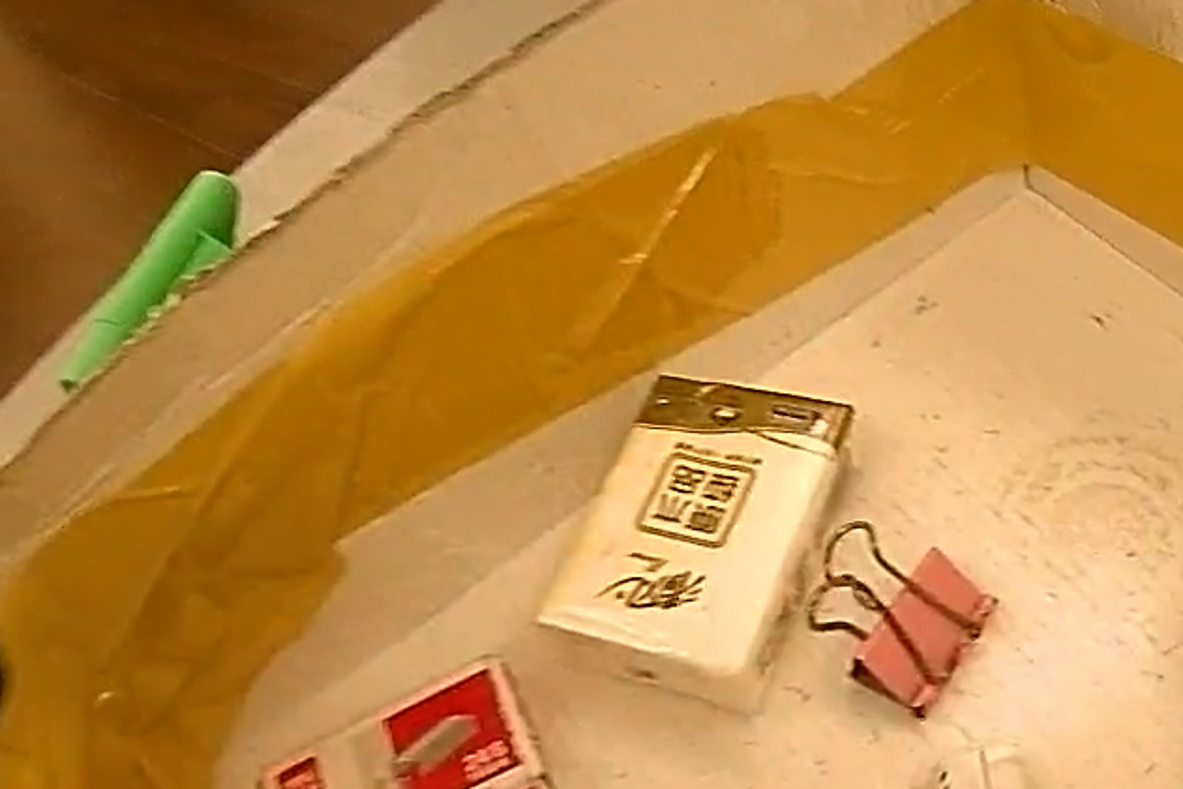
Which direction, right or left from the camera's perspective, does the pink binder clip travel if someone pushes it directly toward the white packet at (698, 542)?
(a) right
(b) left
b
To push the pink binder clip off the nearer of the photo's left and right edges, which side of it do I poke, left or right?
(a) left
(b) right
a
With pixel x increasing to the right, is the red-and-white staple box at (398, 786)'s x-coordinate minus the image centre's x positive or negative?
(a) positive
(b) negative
b
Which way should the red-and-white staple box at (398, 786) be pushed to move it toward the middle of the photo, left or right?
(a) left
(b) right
b
